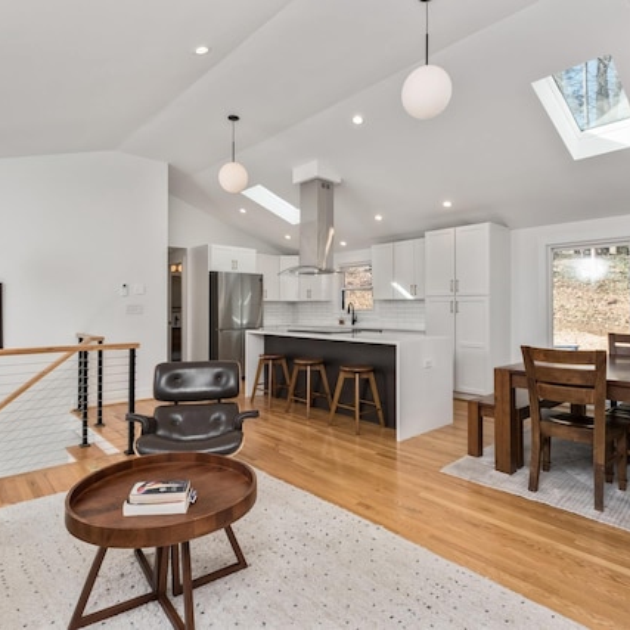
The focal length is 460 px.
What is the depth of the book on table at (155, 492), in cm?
171.5
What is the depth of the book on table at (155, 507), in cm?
167.2
